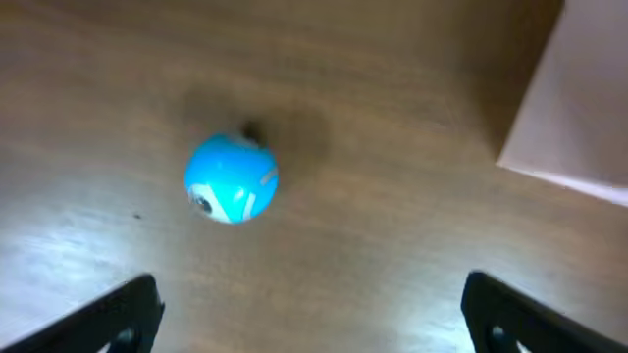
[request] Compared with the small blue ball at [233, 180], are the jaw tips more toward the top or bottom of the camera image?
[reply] bottom
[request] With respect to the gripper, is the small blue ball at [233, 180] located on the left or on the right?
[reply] left
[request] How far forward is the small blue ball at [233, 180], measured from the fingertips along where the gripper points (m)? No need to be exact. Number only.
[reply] 0.10
